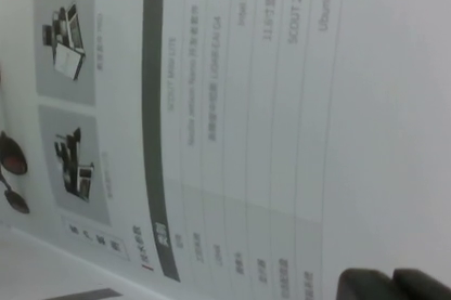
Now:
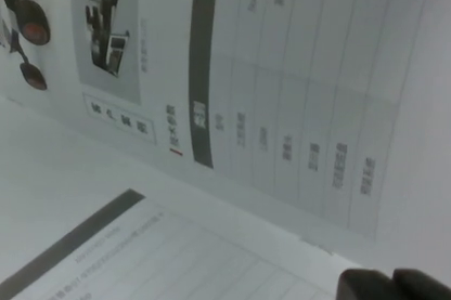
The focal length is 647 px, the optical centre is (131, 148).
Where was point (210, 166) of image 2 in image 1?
[178, 280]
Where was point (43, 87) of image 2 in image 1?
[26, 211]
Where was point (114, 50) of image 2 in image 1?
[83, 179]
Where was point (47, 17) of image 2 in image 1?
[23, 151]
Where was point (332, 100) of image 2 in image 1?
[268, 221]
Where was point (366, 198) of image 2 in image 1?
out of view
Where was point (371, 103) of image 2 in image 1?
[300, 223]
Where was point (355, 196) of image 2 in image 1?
out of view
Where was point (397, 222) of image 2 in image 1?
out of view
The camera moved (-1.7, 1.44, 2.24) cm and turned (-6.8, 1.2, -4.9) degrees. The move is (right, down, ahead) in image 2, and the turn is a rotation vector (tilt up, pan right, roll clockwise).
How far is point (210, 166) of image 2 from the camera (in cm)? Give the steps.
In image 1: (178, 280)
Lens distortion: small
Corrected for the turn = (178, 280) rotated by (6.8, -1.2, 4.9) degrees = (156, 204)
Shift in x = 156 − 210 = -54 px
Pixels from centre = 156 − 131 = 25 px
Depth = (focal length × move right − pixels from centre × move ahead) ÷ shift = (647 × (-1.7) − 25 × 2.24) ÷ (-54) = (-1099.9 − 56) ÷ (-54) = -1155.9 ÷ (-54) = 21.4 cm
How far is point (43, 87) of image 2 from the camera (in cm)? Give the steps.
In image 1: (26, 211)
Lens distortion: small
Corrected for the turn = (26, 211) rotated by (6.8, -1.2, 4.9) degrees = (11, 124)
Shift in y = 124 − 87 = 37 px
Pixels from centre = 124 − 148 = -24 px
Depth = (focal length × move down − pixels from centre × move ahead) ÷ shift = (647 × 1.44 − (-24) × 2.24) ÷ 37 = (931.68 − (-53.76)) ÷ 37 = 985.44 ÷ 37 = 26.6 cm
